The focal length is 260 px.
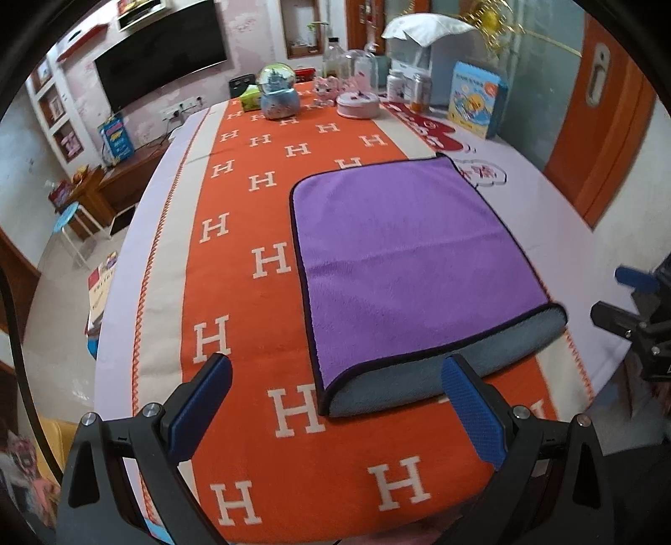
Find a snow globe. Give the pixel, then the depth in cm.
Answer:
[279,97], 49.5 cm

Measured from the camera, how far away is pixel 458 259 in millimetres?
280

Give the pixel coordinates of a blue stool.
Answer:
(67, 217)

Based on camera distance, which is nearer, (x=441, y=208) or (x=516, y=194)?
(x=441, y=208)

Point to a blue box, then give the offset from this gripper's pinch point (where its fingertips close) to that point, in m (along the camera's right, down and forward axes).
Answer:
[476,101], offset (0.332, -0.460, 0.288)

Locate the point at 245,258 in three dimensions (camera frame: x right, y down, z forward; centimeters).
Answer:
(-10.8, -3.1, 30.4)

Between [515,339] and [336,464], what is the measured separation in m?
0.208

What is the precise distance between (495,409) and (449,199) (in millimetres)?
337

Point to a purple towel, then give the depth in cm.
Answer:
(403, 256), 28.6 cm

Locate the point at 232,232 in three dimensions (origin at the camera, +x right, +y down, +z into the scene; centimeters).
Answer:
(-14.1, -7.1, 33.2)

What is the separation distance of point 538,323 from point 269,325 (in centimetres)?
29.1

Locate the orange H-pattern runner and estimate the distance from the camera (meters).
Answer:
(252, 268), 0.296 meters

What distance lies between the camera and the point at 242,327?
256 millimetres

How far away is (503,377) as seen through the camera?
206mm

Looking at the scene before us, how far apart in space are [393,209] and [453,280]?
0.126m

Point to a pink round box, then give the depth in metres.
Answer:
(359, 105), 0.484 metres

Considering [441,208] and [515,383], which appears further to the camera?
[441,208]

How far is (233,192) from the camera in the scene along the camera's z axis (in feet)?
1.259

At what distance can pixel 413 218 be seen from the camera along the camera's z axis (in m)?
0.318

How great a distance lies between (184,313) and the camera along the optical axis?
0.268 meters

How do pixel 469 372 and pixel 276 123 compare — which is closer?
pixel 469 372

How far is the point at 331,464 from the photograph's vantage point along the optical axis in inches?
7.11

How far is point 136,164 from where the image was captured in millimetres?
1434
